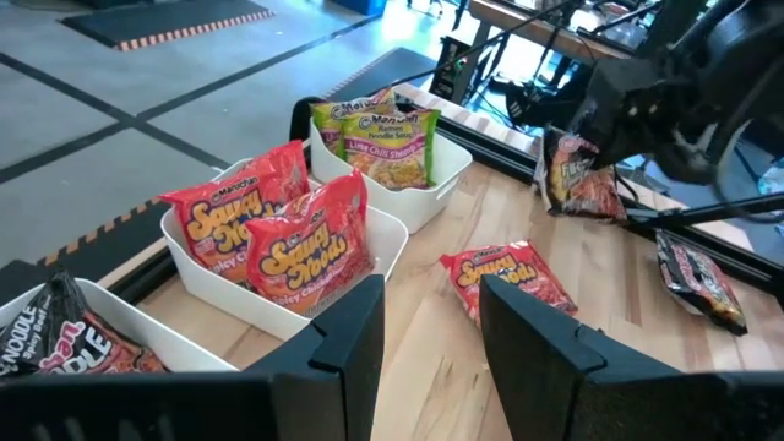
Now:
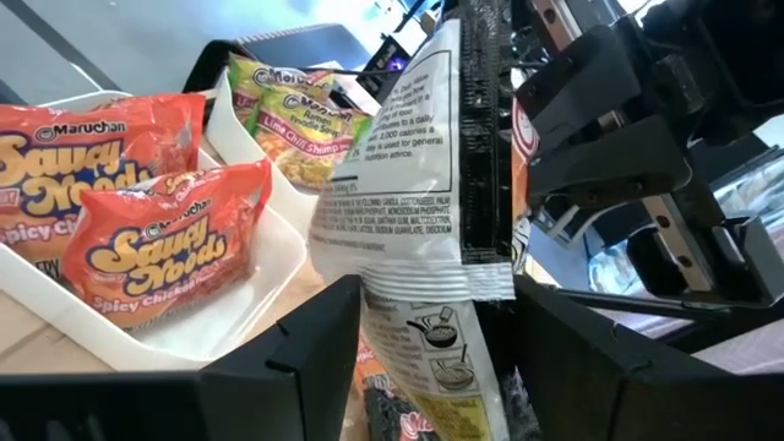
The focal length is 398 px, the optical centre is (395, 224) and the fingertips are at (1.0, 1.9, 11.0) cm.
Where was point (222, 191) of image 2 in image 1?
[330, 201]
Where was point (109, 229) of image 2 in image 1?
[267, 244]
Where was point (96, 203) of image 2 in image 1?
[254, 229]
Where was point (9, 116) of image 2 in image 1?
[195, 193]
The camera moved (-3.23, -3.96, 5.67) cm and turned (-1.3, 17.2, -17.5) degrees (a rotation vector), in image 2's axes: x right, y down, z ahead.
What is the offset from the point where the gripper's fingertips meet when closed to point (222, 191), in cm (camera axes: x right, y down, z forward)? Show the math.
In image 1: (330, 201)
Lens distortion: small
With the camera's turn undone = (330, 201) rotated by (1.3, -17.2, 17.5) degrees = (211, 149)
Shift in y = 149 - 191 = -42 px
Pixels from centre = 149 - 224 = -75 px
Depth = (focal length × move down - pixels from centre × move ahead) / shift = (398 × (-3.96) - (-75) × 5.67) / (-42) = (-1576.08 - (-425.25)) / (-42) = -1150.83 / (-42) = 27.4 cm
Right of the camera = (x - centre x) × depth / focal length = (222 - 395) × 27.4 / 398 = -11.9 cm
Down from the camera = (y - centre y) × depth / focal length = (191 - 224) × 27.4 / 398 = -2.3 cm
Offset = (right, down, depth) - fingertips = (-11.9, -2.3, 27.4) - (1.0, 1.9, 11.0) = (-12.9, -4.2, 16.4) cm
Between the fingers? no
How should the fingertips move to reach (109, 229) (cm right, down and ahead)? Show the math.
In image 1: (267, 244)
Lens distortion: small
With the camera's turn undone = (267, 244) rotated by (1.3, -17.2, 17.5) degrees = (119, 171)
Shift in y = 171 - 229 = -58 px
Pixels from centre = 171 - 224 = -53 px
Depth = (focal length × move down - pixels from centre × move ahead) / shift = (398 × (-3.96) - (-53) × 5.67) / (-58) = (-1576.08 - (-300.51)) / (-58) = -1275.57 / (-58) = 22.0 cm
Right of the camera ≈ -16.0 cm
Down from the camera ≈ 0.3 cm
Offset = (right, down, depth) - fingertips = (-16.0, 0.3, 22.0) - (1.0, 1.9, 11.0) = (-17.0, -1.6, 11.0) cm
Between the fingers? no
